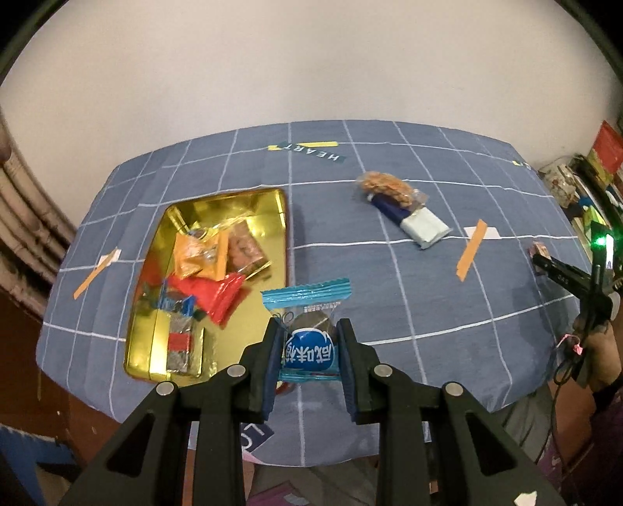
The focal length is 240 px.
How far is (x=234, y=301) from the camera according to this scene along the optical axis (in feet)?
0.867

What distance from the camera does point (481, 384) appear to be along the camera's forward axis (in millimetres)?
190

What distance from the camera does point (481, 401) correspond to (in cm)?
18.0

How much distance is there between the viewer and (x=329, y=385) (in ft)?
0.694

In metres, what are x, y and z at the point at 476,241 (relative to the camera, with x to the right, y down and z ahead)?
(0.244, -0.034, 0.291)

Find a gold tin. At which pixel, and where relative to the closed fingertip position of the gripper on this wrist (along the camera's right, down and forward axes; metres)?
(273,202), offset (-0.049, -0.117, 0.177)

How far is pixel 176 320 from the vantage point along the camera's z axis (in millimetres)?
212

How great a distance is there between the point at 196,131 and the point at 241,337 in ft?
1.680

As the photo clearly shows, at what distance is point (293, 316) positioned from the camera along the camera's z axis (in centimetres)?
10.9

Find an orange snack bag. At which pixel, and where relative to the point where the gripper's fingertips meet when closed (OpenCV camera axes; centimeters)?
[386, 185], offset (10.2, -14.2, 17.0)

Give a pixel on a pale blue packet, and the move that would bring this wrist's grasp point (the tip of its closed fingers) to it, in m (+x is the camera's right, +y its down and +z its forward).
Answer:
(426, 228), offset (0.153, -0.083, 0.156)

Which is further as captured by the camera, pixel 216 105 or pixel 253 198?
pixel 216 105

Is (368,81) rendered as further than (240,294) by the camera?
Yes

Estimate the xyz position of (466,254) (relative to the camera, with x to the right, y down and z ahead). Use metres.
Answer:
(0.214, -0.015, 0.281)

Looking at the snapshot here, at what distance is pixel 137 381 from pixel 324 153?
46.3 cm

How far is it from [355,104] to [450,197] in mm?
308

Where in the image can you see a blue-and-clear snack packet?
(308,339)

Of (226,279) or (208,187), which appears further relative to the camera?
(208,187)

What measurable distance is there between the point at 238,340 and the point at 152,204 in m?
0.319

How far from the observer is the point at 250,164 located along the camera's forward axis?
402 millimetres

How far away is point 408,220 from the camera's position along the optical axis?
0.295m
